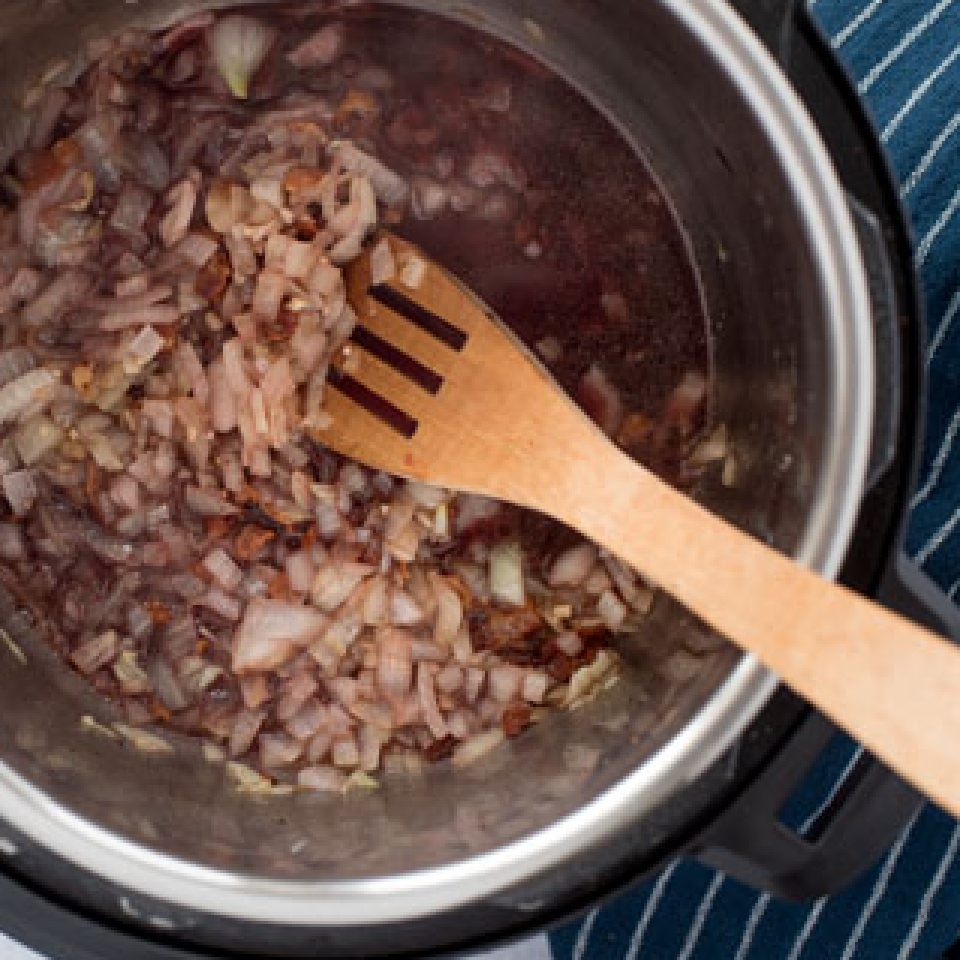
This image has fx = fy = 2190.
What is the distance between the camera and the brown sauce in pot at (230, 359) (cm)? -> 55.2
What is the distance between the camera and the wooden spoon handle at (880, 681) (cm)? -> 43.8
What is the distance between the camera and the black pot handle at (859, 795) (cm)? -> 48.4
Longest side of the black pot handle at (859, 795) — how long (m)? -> 0.076
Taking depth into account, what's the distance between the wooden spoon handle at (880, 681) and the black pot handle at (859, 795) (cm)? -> 5.6
